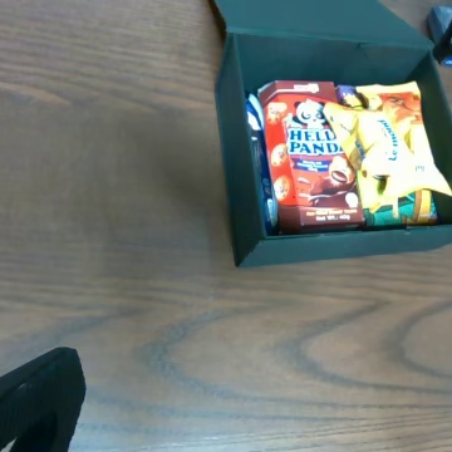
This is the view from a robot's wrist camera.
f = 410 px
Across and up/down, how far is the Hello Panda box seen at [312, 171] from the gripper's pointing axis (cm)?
Right by 3.8 cm and down by 3.8 cm.
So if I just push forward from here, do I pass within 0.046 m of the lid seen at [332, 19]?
No.
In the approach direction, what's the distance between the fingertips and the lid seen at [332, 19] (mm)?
Approximately 364 mm.
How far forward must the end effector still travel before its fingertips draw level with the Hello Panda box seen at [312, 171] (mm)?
Approximately 262 mm.
